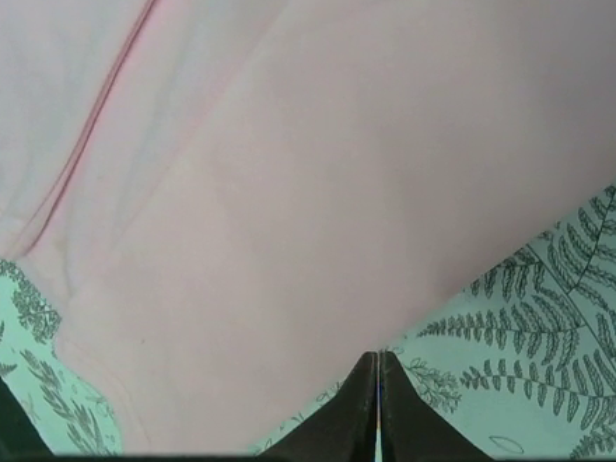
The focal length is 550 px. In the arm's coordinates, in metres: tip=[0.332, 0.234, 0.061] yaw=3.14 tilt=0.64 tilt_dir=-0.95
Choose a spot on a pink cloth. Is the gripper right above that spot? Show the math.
Pink cloth: pixel (249, 160)
Spot straight below the gripper: (434, 304)
Error right in the image: about -0.071 m
Error up in the image: about 0.045 m
Image right, in the arm's axes = (cos(yaw), sin(yaw)) = (cos(3.14), sin(3.14)) = (-1.000, 0.002)
Image up, in the arm's axes = (-sin(yaw), cos(yaw)) = (-0.002, -1.000)
Move = error right * image right + error up * image up = -0.071 * (-1.000, 0.002) + 0.045 * (-0.002, -1.000) = (0.071, -0.045) m
New position = tip + move = (0.332, 0.234) + (0.071, -0.045) = (0.403, 0.189) m
Length of the move = sqrt(0.071^2 + (-0.045)^2) = 0.084 m
Lined up (within 0.02 m)? 0.084 >= 0.02, so no
